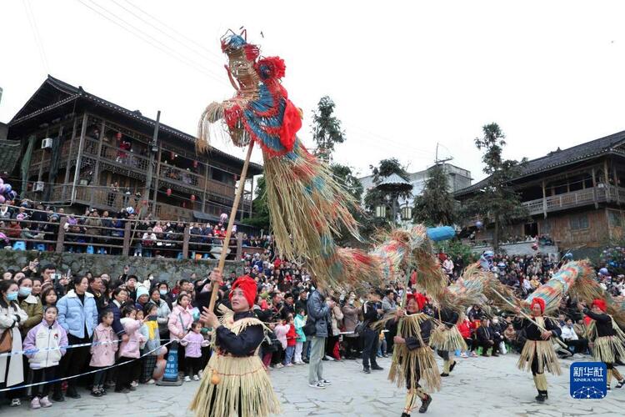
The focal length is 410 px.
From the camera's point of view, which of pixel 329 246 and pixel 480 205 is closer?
pixel 329 246

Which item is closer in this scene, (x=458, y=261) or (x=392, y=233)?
(x=392, y=233)

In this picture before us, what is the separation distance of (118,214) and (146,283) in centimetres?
622

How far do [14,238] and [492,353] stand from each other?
1340cm

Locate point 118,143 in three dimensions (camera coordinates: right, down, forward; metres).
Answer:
(-9.26, -3.13, 19.61)

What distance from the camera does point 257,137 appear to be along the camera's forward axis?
3414mm

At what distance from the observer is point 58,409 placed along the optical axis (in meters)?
4.98

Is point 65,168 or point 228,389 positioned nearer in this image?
point 228,389

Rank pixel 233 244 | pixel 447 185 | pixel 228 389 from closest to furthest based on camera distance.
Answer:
pixel 228 389 < pixel 233 244 < pixel 447 185

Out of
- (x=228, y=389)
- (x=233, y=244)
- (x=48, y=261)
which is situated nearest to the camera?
(x=228, y=389)

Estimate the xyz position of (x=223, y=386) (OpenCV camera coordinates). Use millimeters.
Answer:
(-731, 1466, 3383)

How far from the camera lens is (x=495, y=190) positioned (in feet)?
75.5

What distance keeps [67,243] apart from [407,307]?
10.2 m

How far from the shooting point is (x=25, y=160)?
20422 mm

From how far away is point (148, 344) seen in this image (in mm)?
6484

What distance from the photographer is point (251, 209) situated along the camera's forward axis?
25.6 m

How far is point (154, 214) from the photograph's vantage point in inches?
760

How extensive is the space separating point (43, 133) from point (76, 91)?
3050mm

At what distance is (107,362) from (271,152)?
4.32 meters

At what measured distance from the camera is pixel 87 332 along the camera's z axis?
5773 millimetres

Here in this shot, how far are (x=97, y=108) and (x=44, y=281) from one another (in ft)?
44.2

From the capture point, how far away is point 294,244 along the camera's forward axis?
11.7ft

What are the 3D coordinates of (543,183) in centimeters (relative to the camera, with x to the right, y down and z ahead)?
(1409, -150, 2500)
